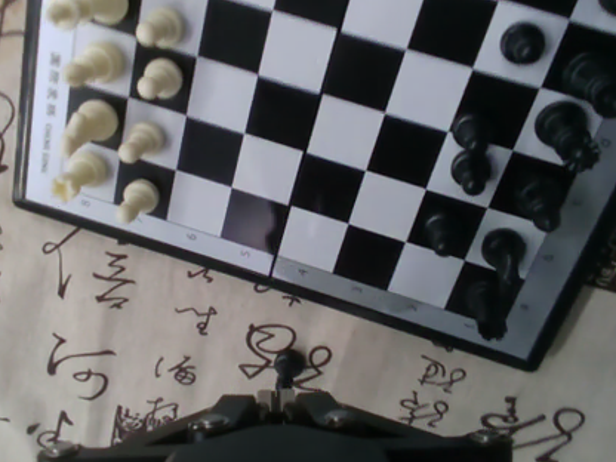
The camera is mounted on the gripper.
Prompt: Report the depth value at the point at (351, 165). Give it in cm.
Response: 24.1 cm

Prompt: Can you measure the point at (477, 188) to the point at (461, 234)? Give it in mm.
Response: 32 mm

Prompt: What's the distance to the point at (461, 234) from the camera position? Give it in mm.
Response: 245 mm

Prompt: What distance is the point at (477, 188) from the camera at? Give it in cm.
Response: 21.6 cm

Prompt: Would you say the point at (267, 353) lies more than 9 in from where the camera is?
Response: yes

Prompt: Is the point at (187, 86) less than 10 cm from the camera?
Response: no

